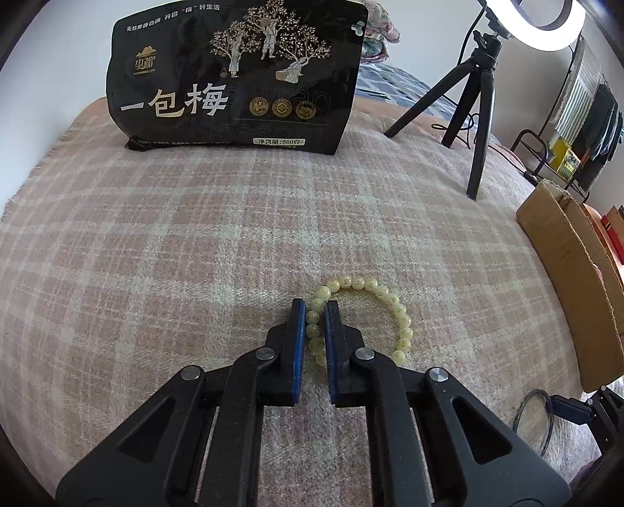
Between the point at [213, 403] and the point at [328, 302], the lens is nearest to the point at [213, 403].
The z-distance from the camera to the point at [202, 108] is 16.9 centimeters.
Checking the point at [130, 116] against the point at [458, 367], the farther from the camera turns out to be the point at [130, 116].
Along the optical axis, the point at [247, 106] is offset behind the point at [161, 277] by 6.0 centimeters.
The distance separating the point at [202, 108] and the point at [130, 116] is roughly 7.9 centimeters.
